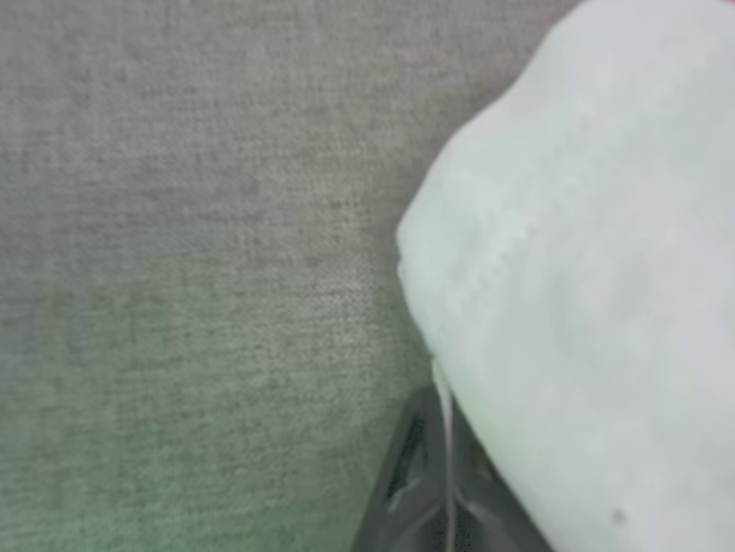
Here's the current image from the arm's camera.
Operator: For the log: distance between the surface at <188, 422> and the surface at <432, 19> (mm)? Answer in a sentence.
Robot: The estimated distance from the surface at <432, 19> to the surface at <188, 422> is 84 millimetres.
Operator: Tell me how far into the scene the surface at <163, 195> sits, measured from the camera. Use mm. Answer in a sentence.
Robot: The surface at <163, 195> lies at roughly 101 millimetres from the camera.
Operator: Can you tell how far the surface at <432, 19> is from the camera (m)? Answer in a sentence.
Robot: Along the camera's viewing axis, the surface at <432, 19> is 0.115 metres out.
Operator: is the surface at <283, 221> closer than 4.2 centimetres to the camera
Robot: No
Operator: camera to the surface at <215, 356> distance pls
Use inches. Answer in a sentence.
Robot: In this image, the depth of the surface at <215, 356> is roughly 3.7 inches.
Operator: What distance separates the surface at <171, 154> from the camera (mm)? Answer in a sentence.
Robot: The surface at <171, 154> lies at roughly 104 millimetres from the camera.
